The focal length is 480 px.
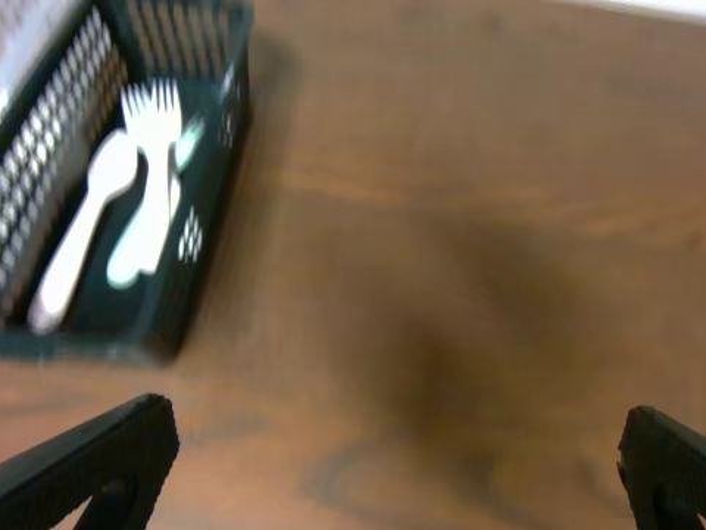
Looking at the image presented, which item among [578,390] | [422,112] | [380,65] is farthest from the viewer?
[380,65]

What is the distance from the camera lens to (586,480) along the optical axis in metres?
0.291

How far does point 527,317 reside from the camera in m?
0.346

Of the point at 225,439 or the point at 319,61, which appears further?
the point at 319,61

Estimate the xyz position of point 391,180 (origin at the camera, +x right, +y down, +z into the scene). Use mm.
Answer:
(34, -72, 406)

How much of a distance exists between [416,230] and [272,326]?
0.135 metres

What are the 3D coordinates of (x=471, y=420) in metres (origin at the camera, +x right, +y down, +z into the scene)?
(0.079, 0.103, 0.310)

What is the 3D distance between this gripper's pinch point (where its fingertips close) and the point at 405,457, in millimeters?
224

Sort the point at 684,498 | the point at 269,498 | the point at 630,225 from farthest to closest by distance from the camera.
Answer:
the point at 630,225 > the point at 269,498 > the point at 684,498

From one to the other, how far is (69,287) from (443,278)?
26.5cm

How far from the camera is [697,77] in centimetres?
48.1

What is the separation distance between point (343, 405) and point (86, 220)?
0.236m

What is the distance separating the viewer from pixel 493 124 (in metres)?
0.441

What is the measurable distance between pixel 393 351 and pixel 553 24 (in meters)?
0.429

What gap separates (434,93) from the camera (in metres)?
0.459

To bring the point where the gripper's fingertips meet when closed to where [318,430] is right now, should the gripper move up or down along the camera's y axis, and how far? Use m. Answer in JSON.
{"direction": "down", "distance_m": 0.071}

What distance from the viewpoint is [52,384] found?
12.67 inches

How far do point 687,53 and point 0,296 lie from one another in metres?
0.677

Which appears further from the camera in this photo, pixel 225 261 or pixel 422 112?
pixel 422 112

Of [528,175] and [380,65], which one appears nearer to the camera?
[528,175]

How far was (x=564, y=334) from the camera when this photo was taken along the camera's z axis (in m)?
0.339

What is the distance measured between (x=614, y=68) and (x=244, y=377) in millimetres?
479

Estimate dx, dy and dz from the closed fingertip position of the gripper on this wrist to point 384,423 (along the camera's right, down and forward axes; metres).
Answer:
(0.013, 0.068, 0.215)

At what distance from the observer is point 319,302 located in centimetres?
35.0

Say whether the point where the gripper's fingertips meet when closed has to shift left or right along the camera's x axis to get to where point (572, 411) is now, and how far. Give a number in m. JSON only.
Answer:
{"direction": "right", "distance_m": 0.142}

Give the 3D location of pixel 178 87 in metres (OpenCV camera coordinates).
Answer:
(-0.153, -0.158, 0.436)

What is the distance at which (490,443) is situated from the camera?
0.992 ft
